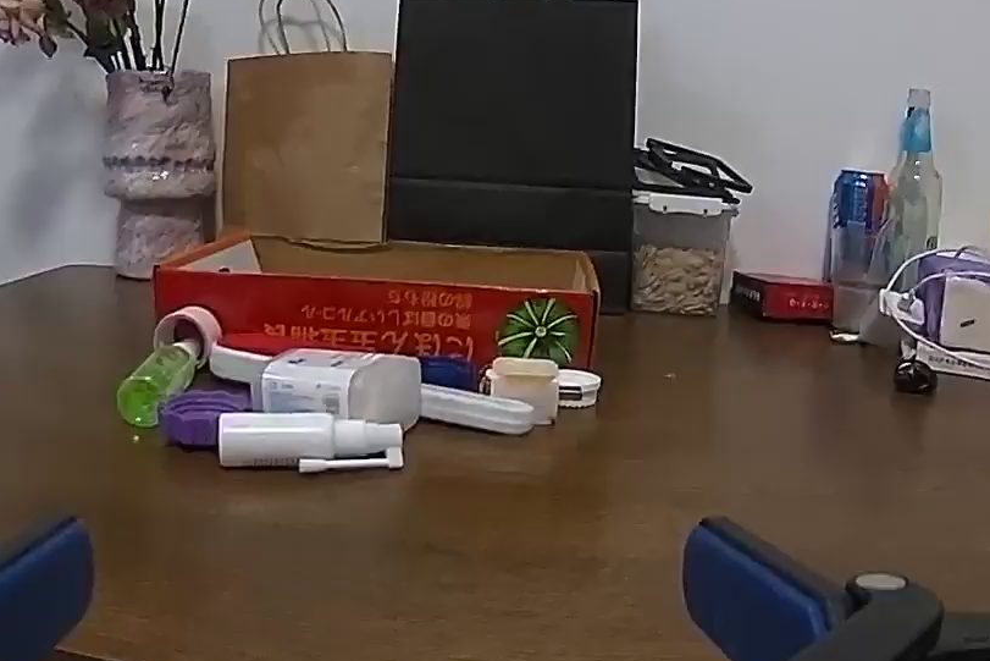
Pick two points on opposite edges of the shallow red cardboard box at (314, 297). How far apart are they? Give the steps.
True span ≈ 32.7 cm
Edges: (153, 289), (597, 313)
Span in the image = √((597 − 153)² + (313 − 289)²) = 445 px
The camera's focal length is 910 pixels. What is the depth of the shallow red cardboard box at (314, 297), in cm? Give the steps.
Distance from the camera = focal length × true span / span in the image = 910 × 32.7 / 445 = 66.9 cm
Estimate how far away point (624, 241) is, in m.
0.91
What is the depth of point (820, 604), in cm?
9.3
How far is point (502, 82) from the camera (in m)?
0.92
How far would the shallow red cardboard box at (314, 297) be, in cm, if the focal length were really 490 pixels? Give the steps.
Distance from the camera = focal length × true span / span in the image = 490 × 32.7 / 445 = 36.0 cm
